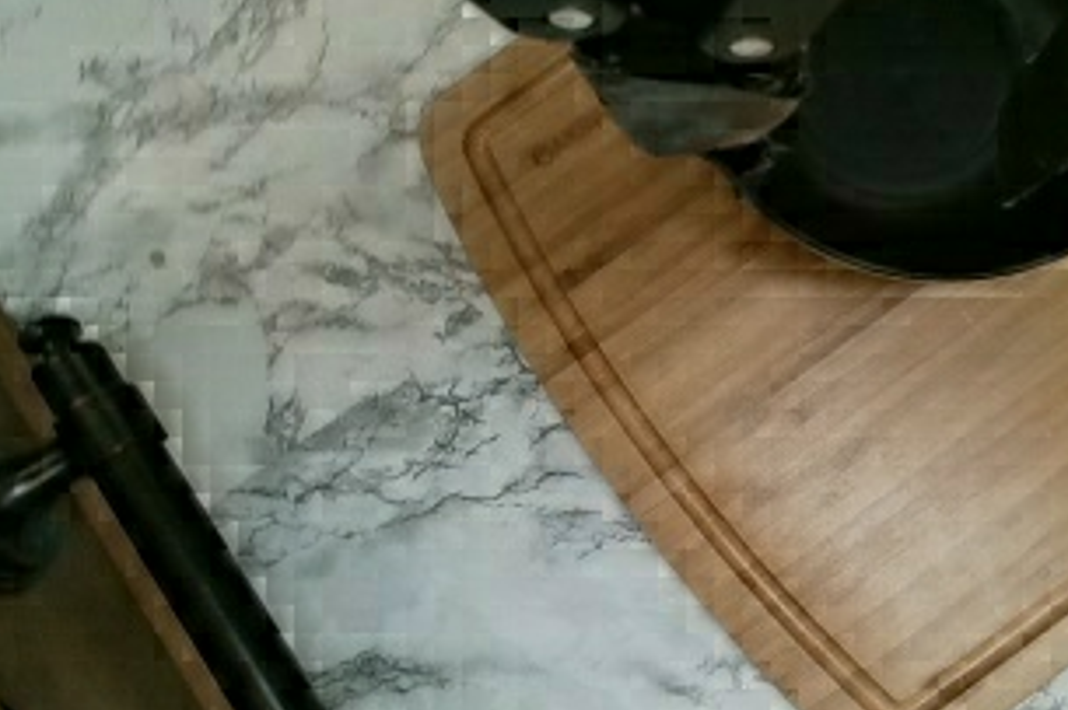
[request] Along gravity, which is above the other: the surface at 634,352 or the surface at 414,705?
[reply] The surface at 634,352 is higher.
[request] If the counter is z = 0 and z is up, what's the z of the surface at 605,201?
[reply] Its height is 2.1 centimetres.
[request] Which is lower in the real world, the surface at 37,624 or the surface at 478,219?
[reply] It's the surface at 478,219.
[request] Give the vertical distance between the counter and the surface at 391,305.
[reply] Its height is 0.0 centimetres.
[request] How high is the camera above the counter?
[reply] The camera is at 40.1 centimetres.
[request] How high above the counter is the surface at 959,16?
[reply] Its height is 2.3 centimetres.
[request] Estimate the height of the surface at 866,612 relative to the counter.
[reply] It's 1.9 centimetres up.
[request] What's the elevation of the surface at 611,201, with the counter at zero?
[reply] Its height is 2.1 centimetres.
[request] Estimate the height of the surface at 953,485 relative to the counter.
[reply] Its height is 2.0 centimetres.
